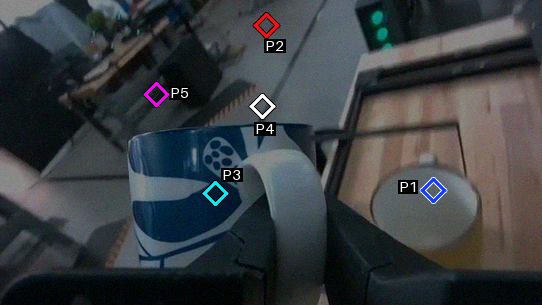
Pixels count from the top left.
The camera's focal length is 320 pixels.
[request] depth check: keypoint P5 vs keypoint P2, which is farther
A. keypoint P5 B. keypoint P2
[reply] B
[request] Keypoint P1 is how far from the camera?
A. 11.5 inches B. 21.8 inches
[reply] A
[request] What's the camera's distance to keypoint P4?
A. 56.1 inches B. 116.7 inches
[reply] B
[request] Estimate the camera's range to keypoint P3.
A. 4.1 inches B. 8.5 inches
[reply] A
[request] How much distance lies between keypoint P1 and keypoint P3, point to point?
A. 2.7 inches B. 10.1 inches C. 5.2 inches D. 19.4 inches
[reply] B
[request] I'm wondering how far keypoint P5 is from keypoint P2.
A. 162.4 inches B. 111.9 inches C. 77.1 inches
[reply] C
